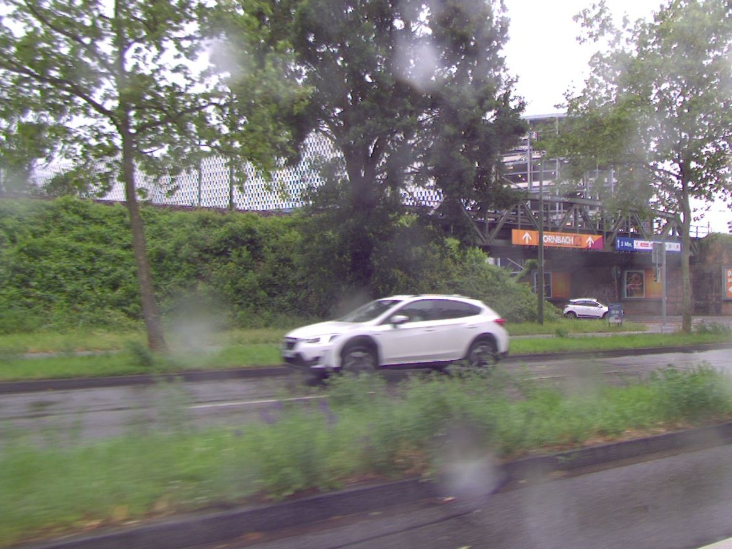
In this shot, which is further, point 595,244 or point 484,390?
point 595,244

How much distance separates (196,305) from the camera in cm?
2482

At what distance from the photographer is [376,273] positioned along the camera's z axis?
980 inches

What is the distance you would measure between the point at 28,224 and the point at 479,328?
22.5 m

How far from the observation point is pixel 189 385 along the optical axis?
37.8ft

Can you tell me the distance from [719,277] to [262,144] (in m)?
48.9

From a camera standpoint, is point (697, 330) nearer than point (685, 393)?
No

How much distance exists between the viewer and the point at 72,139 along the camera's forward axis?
1569 cm

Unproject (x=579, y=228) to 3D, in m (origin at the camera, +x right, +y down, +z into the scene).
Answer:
(16.90, -3.52, 46.19)

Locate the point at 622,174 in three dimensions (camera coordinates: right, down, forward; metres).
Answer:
(10.63, -3.98, 24.16)

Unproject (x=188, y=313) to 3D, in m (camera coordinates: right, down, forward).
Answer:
(-7.16, 1.51, 24.75)

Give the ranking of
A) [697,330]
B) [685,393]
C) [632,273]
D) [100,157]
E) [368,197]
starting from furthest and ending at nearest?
[632,273] > [368,197] > [697,330] > [100,157] > [685,393]

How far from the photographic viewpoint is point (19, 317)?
21338 millimetres

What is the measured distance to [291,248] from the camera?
1193 inches

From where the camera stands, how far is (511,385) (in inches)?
261

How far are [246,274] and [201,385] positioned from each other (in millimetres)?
15197

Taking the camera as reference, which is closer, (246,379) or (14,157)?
(246,379)

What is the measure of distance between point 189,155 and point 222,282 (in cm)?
1041

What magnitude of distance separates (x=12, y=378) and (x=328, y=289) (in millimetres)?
18443

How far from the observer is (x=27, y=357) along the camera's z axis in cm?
1182

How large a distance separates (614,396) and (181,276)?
22.6 meters

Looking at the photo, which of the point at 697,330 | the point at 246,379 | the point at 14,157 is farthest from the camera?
the point at 697,330

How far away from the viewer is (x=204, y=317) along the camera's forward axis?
23.7 metres
